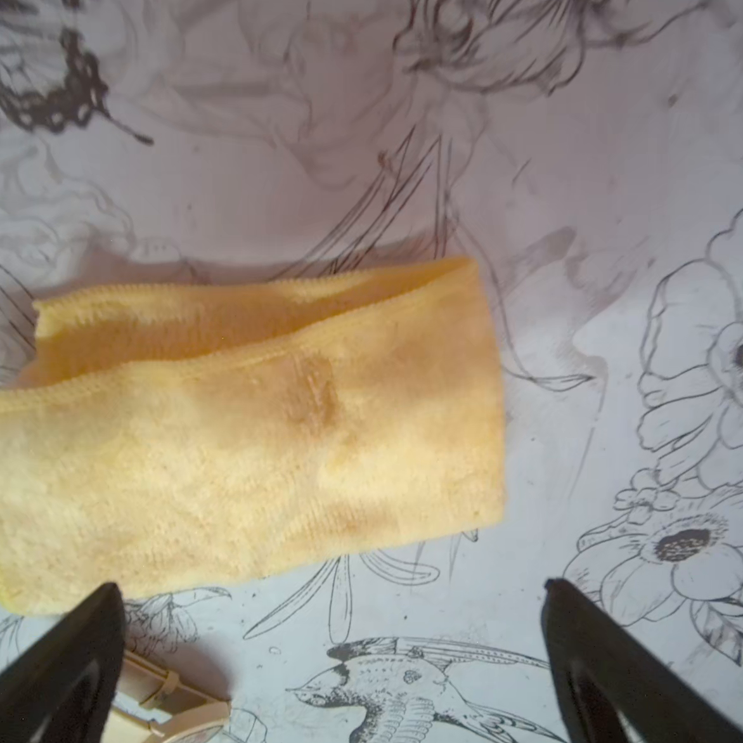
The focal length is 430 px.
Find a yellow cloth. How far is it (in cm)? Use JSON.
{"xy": [248, 431], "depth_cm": 11.8}
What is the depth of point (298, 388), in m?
0.118
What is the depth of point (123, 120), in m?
0.116
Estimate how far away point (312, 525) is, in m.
0.134
